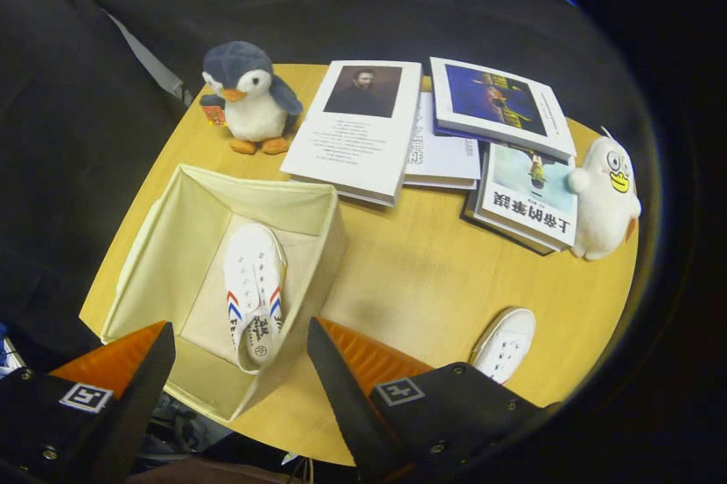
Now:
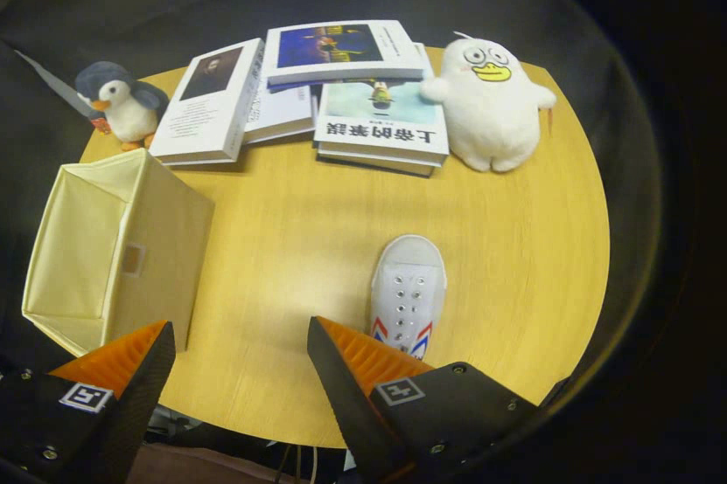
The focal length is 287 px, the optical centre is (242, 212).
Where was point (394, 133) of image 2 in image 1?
[543, 217]
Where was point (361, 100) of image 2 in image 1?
[522, 172]
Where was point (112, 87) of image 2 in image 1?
[255, 78]
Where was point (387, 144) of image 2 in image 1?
[536, 227]
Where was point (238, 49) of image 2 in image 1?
[395, 69]
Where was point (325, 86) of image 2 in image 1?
[492, 146]
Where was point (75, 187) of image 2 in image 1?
[188, 190]
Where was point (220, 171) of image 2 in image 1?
[363, 207]
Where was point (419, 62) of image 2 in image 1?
[570, 145]
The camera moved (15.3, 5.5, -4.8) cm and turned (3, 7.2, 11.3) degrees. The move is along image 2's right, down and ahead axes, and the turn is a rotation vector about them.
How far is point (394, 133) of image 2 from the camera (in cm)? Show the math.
Match in image 1: (543, 217)
Lens distortion: too large to triangulate
Depth ≈ 29.4 cm
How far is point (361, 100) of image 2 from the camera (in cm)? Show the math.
Match in image 1: (522, 172)
Lens distortion: too large to triangulate
Depth ≈ 32.7 cm
